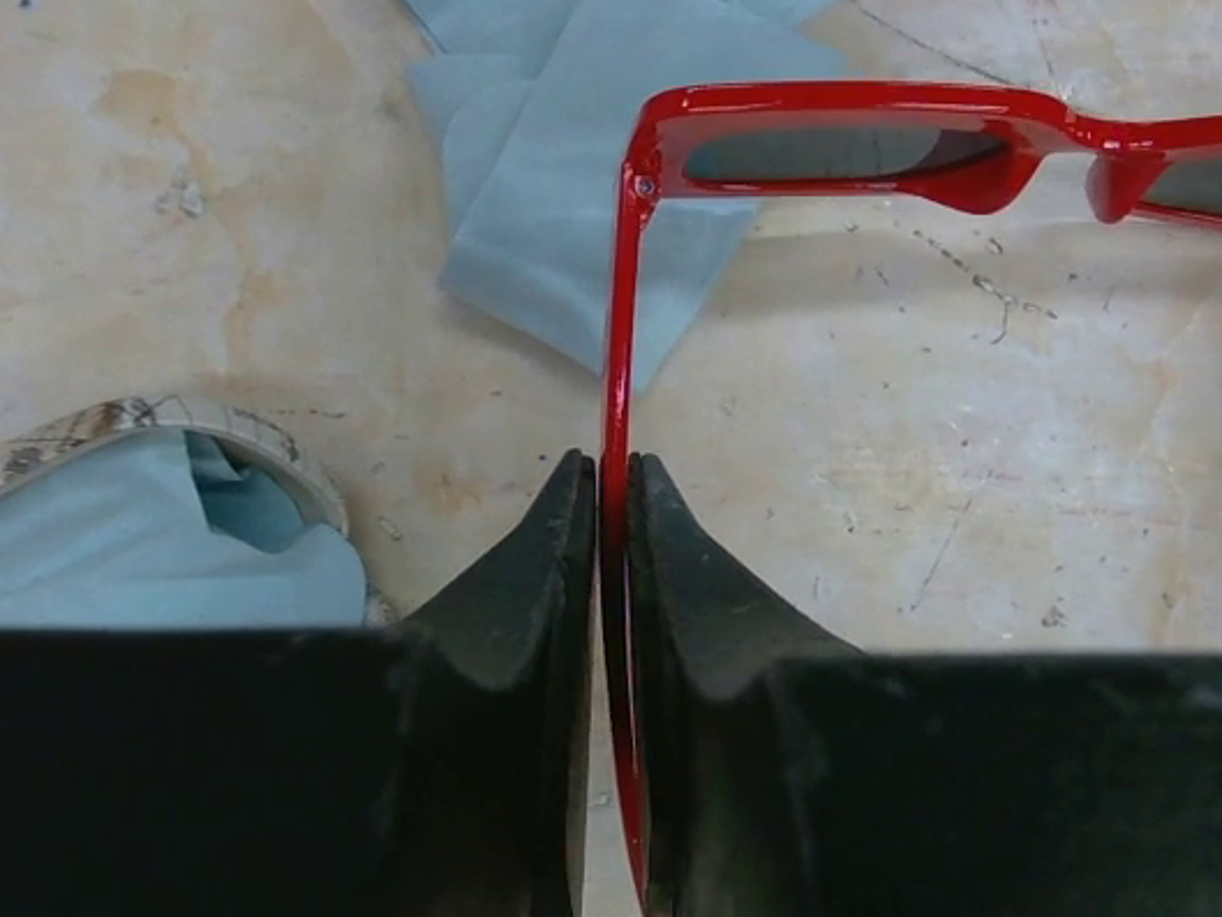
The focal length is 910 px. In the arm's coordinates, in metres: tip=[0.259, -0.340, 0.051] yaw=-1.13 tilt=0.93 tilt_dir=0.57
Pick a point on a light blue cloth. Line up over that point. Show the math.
Light blue cloth: at (142, 534)
Going straight down, the gripper lands at: (649, 465)
Offset right in the picture ≈ -0.091 m
Offset up in the picture ≈ -0.011 m
Picture right, in the arm's axes = (cos(yaw), sin(yaw)) = (cos(-1.13), sin(-1.13)) = (0.427, -0.904)
Picture up, in the arm's axes = (-sin(yaw), cos(yaw)) = (0.904, 0.427)
Move = offset right × picture right + offset up × picture up = -0.091 × (0.427, -0.904) + (-0.011) × (0.904, 0.427) = (-0.049, 0.078) m
Target = tip + move = (0.259, -0.340) + (-0.049, 0.078) = (0.210, -0.262) m
Distance to move = √((-0.049)² + 0.078²) = 0.092 m
Already lined up (within 0.02 m)? 0.092 ≥ 0.02, so no
